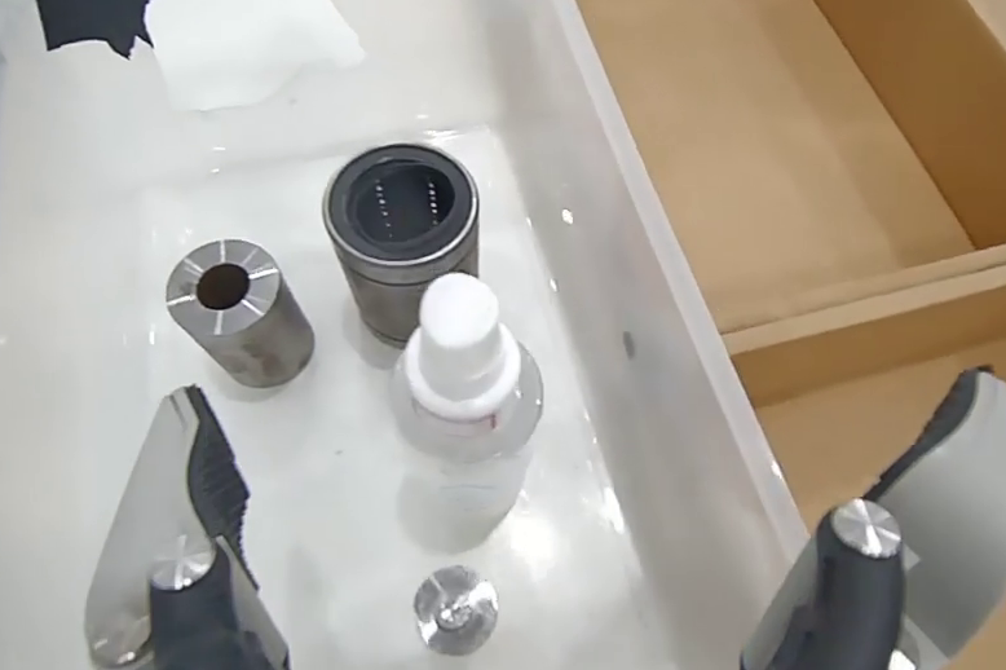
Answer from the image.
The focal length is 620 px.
Q1. How far should the jaws open to grab the bore?
A1. approximately 36 mm

Q2. What is the depth value of the bore?
A2. approximately 209 mm

Q3. From end to end, how long is the bore?
A3. approximately 59 mm

